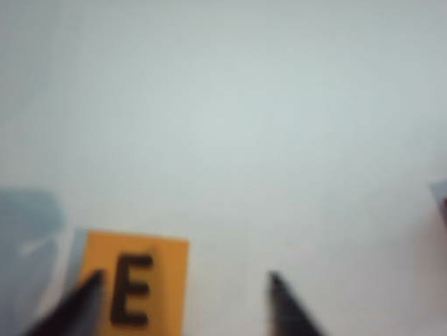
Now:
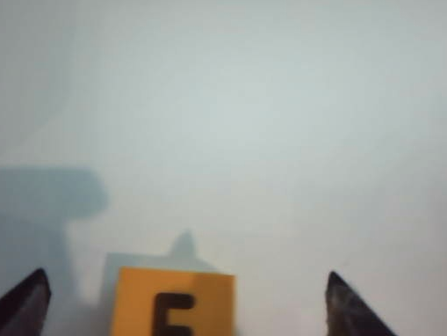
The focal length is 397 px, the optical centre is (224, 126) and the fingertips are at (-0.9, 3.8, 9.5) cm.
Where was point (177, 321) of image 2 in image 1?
[136, 279]
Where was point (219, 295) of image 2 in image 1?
[174, 258]
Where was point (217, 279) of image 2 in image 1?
[173, 245]
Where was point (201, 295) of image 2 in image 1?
[159, 258]
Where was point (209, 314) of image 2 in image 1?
[165, 274]
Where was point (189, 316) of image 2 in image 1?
[147, 275]
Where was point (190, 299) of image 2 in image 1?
[148, 261]
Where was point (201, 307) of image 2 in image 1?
[158, 268]
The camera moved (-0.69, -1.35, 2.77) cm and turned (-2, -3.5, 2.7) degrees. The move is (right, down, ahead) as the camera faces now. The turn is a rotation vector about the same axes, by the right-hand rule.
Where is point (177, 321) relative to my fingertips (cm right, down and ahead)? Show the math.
Match in image 1: (136, 279)
Lens distortion: small
Corrected for the turn = (136, 279) rotated by (2, 3.5, -2.7) degrees = (169, 265)
Disparity in y = 265 - 321 = -56 px
Pixels from centre = 265 - 126 = 139 px
Depth = (focal length * move down - pixels from centre * move ahead) / disparity = (397 * (-1.35) - 139 * 2.77) / (-56) = (-535.95 - 385.03) / (-56) = -920.98 / (-56) = 16.4 cm
Right of the camera = (x - centre x) * depth / focal length = (177 - 224) * 16.4 / 397 = -1.9 cm
Down from the camera = (y - centre y) * depth / focal length = (321 - 126) * 16.4 / 397 = 8.1 cm
From the fingertips = (right, down, depth) - fingertips = (-1.9, 8.1, 16.4) - (-0.9, 3.8, 9.5) = (-1.0, 4.3, 6.9) cm
Would closing now pinch that exact spot? no
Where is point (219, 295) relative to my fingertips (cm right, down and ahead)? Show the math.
Match in image 1: (174, 258)
Lens distortion: small
Corrected for the turn = (174, 258) rotated by (2, 3.5, -2.7) degrees = (205, 244)
Disparity in y = 244 - 295 = -51 px
Pixels from centre = 244 - 126 = 118 px
Depth = (focal length * move down - pixels from centre * move ahead) / disparity = (397 * (-1.35) - 118 * 2.77) / (-51) = (-535.95 - 326.86) / (-51) = -862.81 / (-51) = 16.9 cm
Right of the camera = (x - centre x) * depth / focal length = (219 - 224) * 16.9 / 397 = -0.2 cm
Down from the camera = (y - centre y) * depth / focal length = (295 - 126) * 16.9 / 397 = 7.2 cm
From the fingertips = (right, down, depth) - fingertips = (-0.2, 7.2, 16.9) - (-0.9, 3.8, 9.5) = (0.7, 3.4, 7.4) cm
Would closing now pinch that exact spot? no
